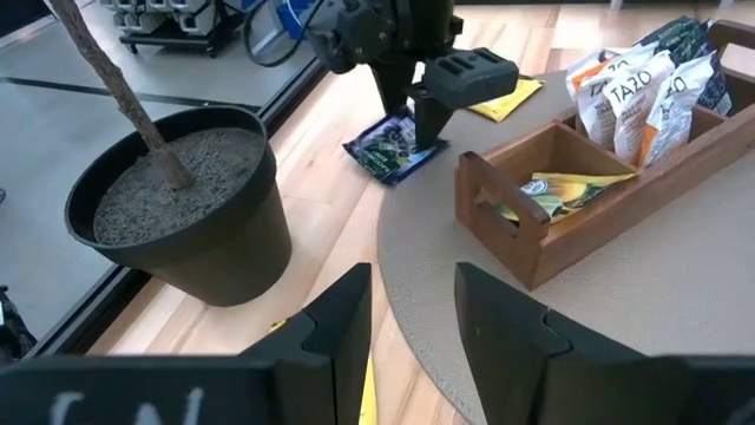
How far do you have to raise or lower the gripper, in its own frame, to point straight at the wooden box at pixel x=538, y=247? down by 3.2 cm
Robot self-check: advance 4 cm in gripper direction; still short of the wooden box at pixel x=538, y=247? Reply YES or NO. YES
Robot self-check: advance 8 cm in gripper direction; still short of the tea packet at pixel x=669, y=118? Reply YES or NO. YES
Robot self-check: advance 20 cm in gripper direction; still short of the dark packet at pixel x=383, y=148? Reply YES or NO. YES
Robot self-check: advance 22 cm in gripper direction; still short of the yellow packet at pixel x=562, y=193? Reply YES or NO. NO
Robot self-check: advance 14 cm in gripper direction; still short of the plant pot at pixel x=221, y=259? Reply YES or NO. NO
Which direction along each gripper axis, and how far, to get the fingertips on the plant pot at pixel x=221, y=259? left by 10.2 cm, then down by 4.3 cm, then forward by 10.0 cm
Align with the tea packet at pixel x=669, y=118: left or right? right
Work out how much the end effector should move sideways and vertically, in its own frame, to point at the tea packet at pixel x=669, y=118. right by 16.1 cm, then up by 3.3 cm
